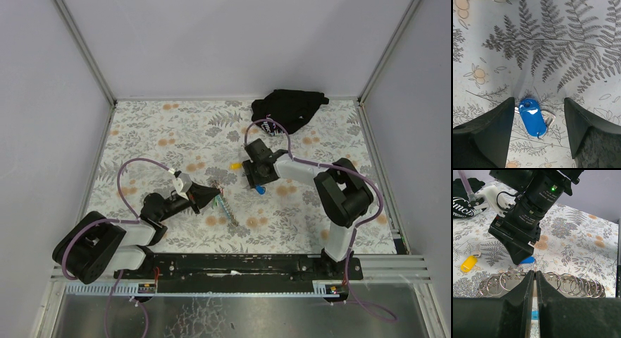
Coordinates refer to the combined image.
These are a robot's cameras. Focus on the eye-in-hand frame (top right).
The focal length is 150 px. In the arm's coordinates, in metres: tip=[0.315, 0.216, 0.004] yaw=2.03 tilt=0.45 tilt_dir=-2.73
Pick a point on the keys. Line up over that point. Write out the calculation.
Keys: at (532, 122)
Spot straight below the gripper: (539, 99)
Offset right in the picture ~ -0.007 m
Offset up in the picture ~ -0.023 m
Picture right, in the arm's axes = (cos(yaw), sin(yaw)) = (cos(2.03), sin(2.03)) = (-0.443, 0.896)
Picture up, in the arm's axes = (-sin(yaw), cos(yaw)) = (-0.896, -0.443)
Move = offset right * picture right + offset up * picture up = -0.007 * (-0.443, 0.896) + (-0.023) * (-0.896, -0.443) = (0.024, 0.004) m
New position = tip + move = (0.315, 0.216) + (0.024, 0.004) = (0.339, 0.220) m
Length of the move = sqrt(0.024**2 + 0.004**2) = 0.024 m
Lined up before the move (within 0.02 m)? 0.024 >= 0.02, so no
